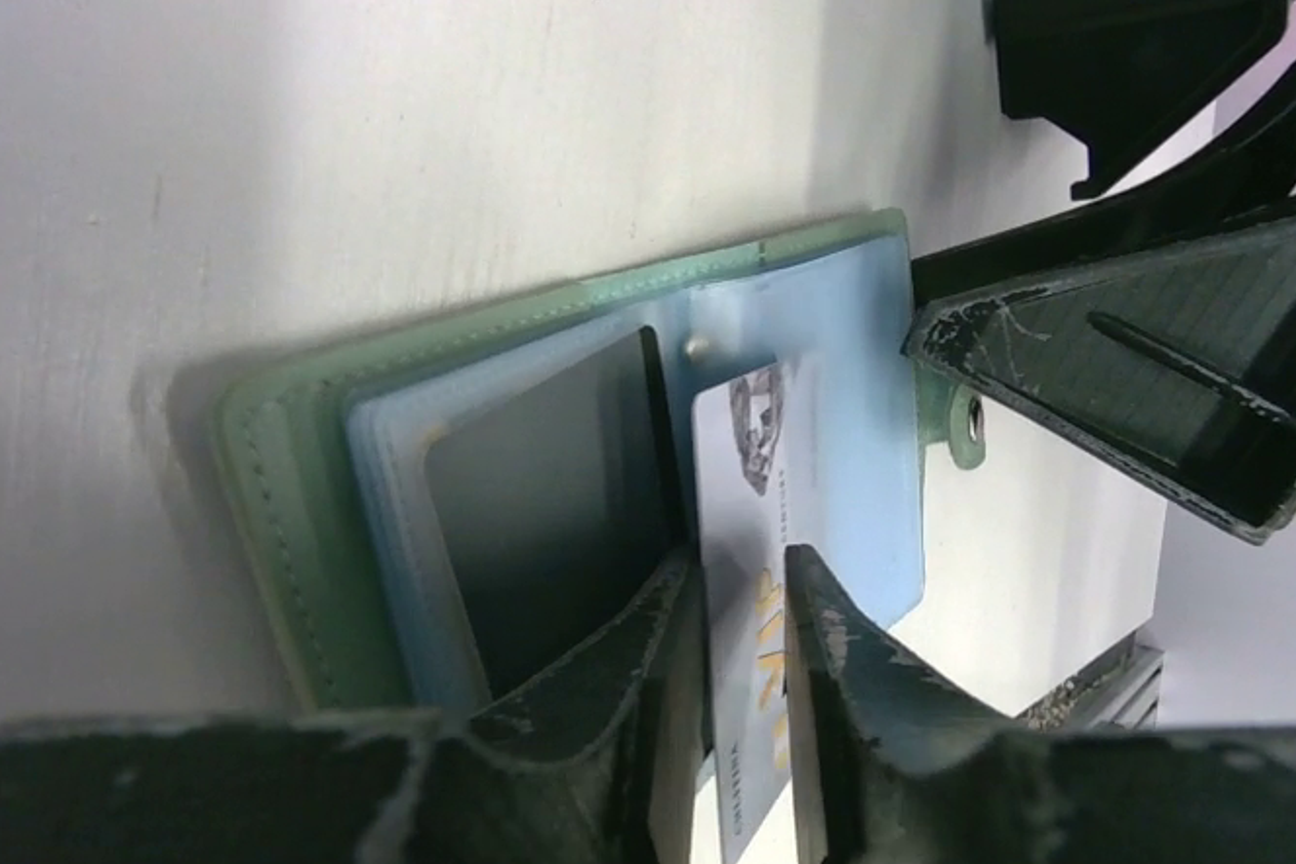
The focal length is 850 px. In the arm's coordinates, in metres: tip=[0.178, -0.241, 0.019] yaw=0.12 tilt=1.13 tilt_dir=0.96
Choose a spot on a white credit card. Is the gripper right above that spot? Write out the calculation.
White credit card: pixel (754, 416)
Going straight down, the gripper lands at: (742, 564)
Error right in the picture ~ 0.000 m
Error up in the picture ~ 0.026 m
Picture right, in the arm's axes = (cos(yaw), sin(yaw)) = (cos(0.12), sin(0.12)) = (0.993, 0.120)
Picture up, in the arm's axes = (-sin(yaw), cos(yaw)) = (-0.120, 0.993)
Move = error right * picture right + error up * picture up = 0.000 * (0.993, 0.120) + 0.026 * (-0.120, 0.993) = (-0.003, 0.026) m
Goal = tip + move = (0.178, -0.241) + (-0.003, 0.026) = (0.175, -0.215) m
Distance to move = sqrt((-0.003)**2 + 0.026**2) = 0.026 m
Lined up (within 0.02 m)? 0.026 >= 0.02, so no
